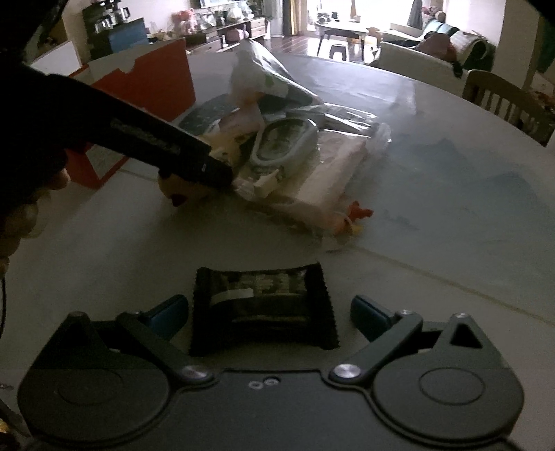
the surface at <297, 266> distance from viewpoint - 179 millimeters
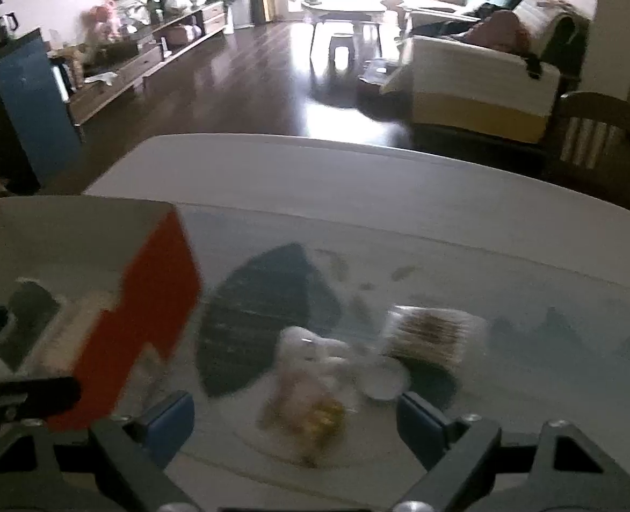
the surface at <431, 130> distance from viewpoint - 1864 millimeters
